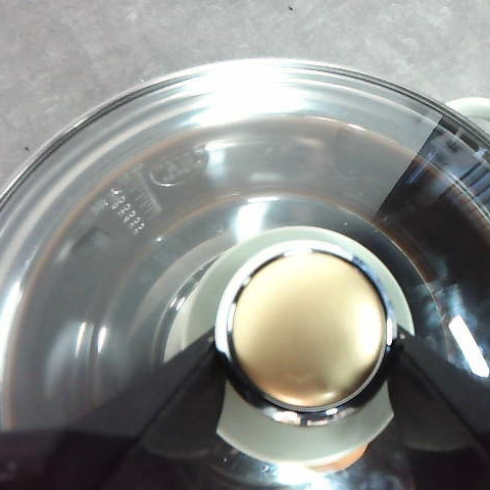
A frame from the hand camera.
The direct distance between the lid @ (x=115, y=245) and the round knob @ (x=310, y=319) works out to 11 cm.
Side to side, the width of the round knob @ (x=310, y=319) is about 4 cm.
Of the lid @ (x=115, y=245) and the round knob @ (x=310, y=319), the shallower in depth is the round knob.
